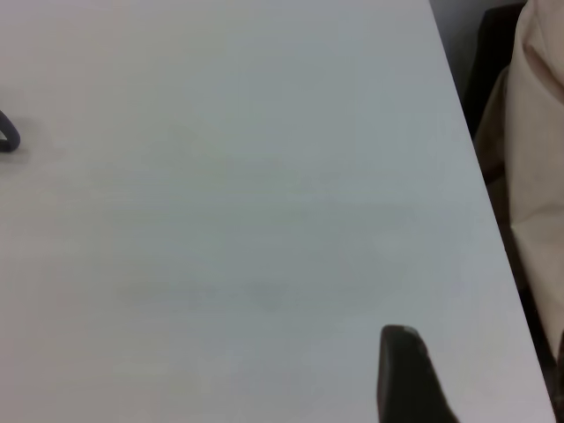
How much distance separates the camera from the beige cloth? Answer in centimetres. It may not be in the frame, in which case answer "NOT_FOUND".
62.9 centimetres
